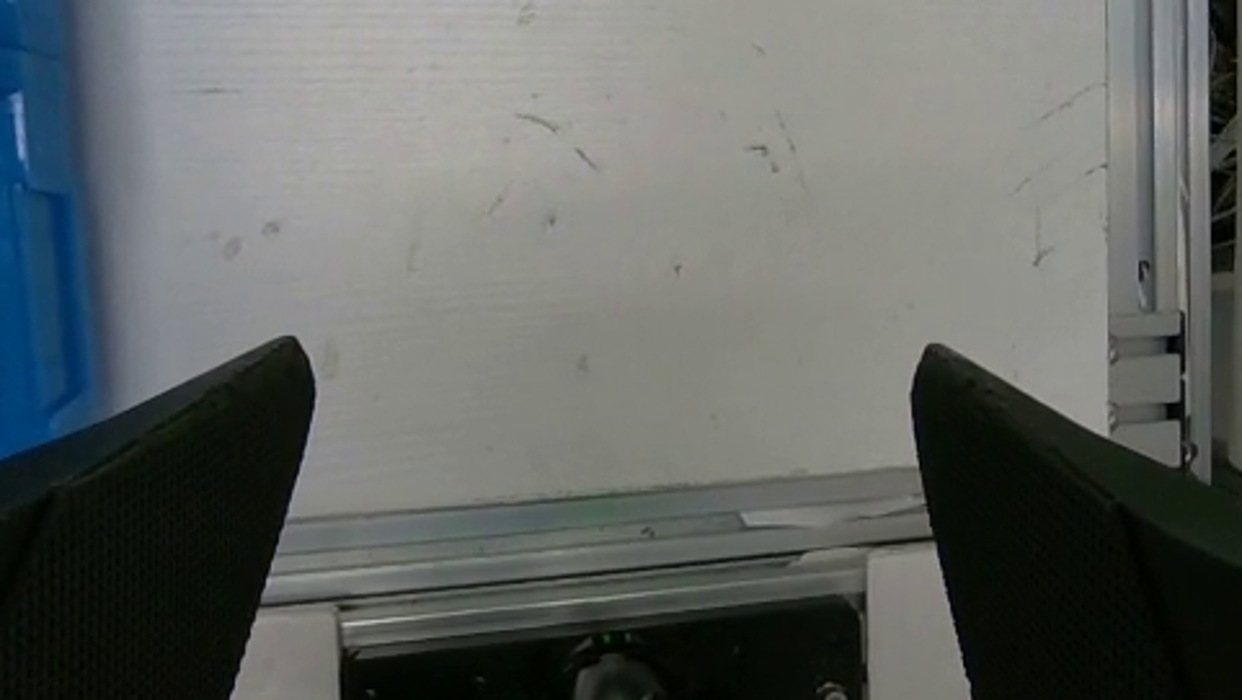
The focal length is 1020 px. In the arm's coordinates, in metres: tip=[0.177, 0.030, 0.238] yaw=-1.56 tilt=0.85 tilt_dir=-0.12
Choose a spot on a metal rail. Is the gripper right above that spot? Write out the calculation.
Metal rail: pixel (1155, 32)
Spot straight below the gripper: (542, 267)
Error right in the image ≈ 0.265 m
Error up in the image ≈ 0.100 m
Image right, in the arm's axes = (cos(yaw), sin(yaw)) = (cos(-1.56), sin(-1.56)) = (0.011, -1.000)
Image up, in the arm's axes = (-sin(yaw), cos(yaw)) = (1.000, 0.011)
Move = error right * image right + error up * image up = 0.265 * (0.011, -1.000) + 0.100 * (1.000, 0.011) = (0.103, -0.264) m
Goal = tip + move = (0.177, 0.030) + (0.103, -0.264) = (0.280, -0.234) m
Distance to move = sqrt(0.103^2 + (-0.264)^2) = 0.283 m
Lined up (within 0.02 m)? 0.283 >= 0.02, so no
